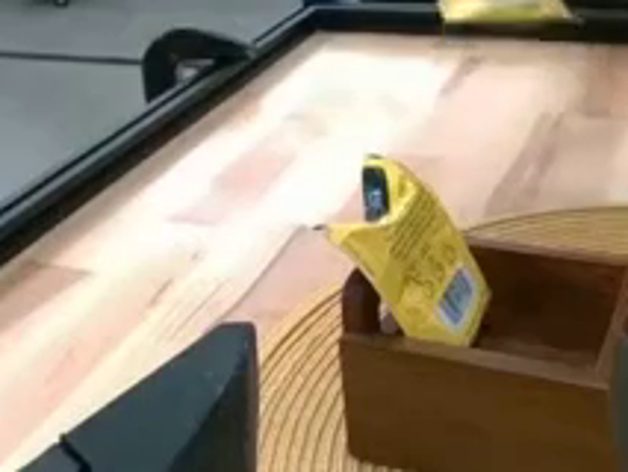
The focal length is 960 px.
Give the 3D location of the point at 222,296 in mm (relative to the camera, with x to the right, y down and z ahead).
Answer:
(-39, 26, 422)

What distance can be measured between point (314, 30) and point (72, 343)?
0.427 meters

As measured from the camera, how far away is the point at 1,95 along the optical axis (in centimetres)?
318.7

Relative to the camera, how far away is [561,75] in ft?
2.082

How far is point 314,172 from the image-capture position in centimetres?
52.9

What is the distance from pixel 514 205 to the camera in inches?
19.07

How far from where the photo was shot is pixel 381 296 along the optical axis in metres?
0.300

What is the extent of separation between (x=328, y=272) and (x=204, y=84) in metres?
0.250

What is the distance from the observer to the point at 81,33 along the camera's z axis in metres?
3.730

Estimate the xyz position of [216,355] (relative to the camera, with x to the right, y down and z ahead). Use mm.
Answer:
(-10, 12, 96)

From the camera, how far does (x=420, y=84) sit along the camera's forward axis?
0.645m

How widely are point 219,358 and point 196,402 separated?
1.2 cm

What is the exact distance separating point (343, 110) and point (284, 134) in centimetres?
5.0

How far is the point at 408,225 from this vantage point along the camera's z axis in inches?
12.00

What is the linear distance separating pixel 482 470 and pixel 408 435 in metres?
0.026

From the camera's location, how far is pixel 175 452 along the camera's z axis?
2.90 inches

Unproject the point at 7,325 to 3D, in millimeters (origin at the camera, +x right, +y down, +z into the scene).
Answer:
(-131, 38, 416)
